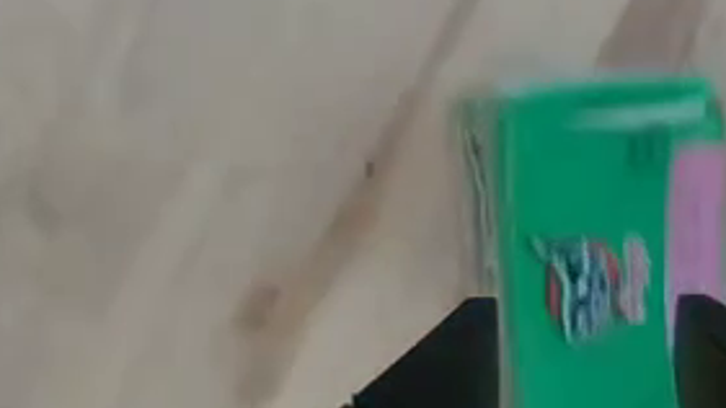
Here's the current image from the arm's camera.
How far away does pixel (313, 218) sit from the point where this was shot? 27.5 cm.
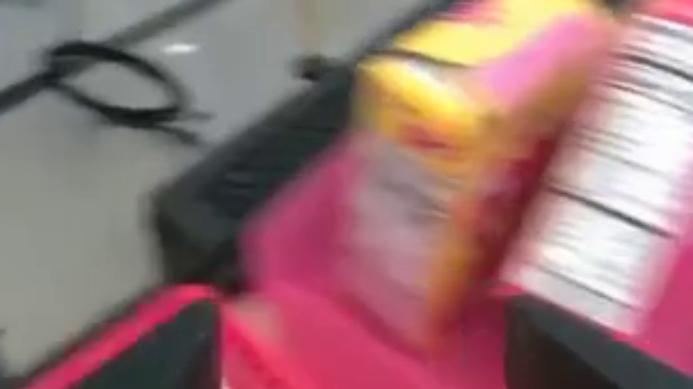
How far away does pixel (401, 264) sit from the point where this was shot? 26.1 cm.
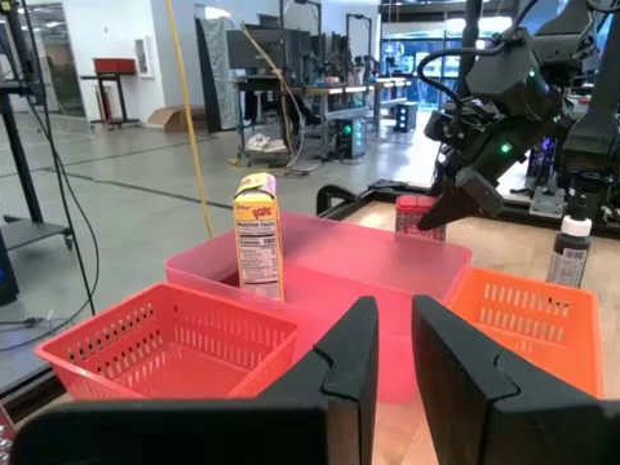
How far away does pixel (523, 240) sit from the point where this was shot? 59.2 cm.
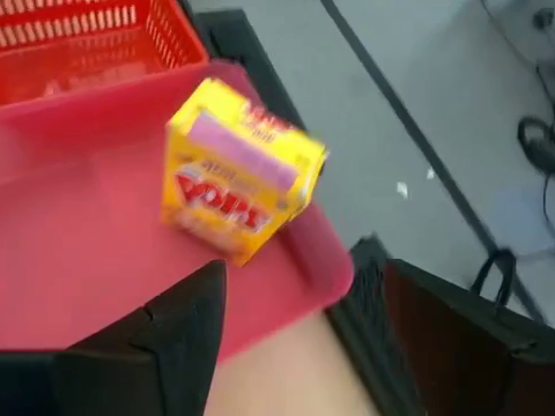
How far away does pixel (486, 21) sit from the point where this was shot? 207.5 cm.
